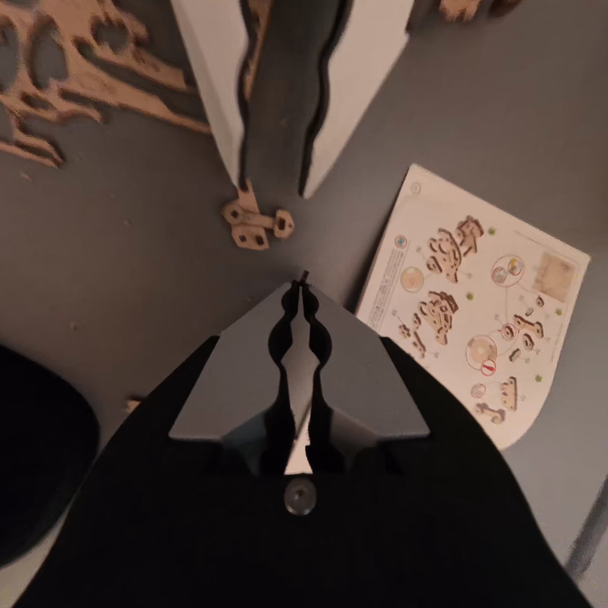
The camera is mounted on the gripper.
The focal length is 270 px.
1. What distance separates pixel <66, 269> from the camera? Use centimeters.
14.8 centimeters
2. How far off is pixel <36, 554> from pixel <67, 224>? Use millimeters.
205 millimeters
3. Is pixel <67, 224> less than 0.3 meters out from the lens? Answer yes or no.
yes
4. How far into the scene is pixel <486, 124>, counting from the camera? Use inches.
6.4 inches
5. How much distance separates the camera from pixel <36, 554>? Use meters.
0.167 meters
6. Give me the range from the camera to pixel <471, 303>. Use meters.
0.169 meters
